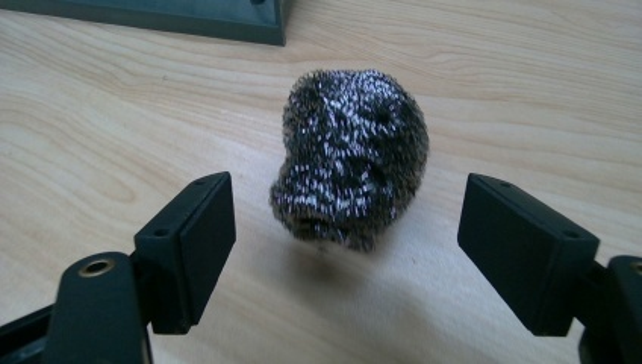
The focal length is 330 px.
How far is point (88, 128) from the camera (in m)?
0.173
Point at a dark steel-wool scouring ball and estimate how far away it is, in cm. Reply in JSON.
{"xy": [349, 155], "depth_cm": 10.2}
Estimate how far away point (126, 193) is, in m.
0.152
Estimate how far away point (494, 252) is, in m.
0.084
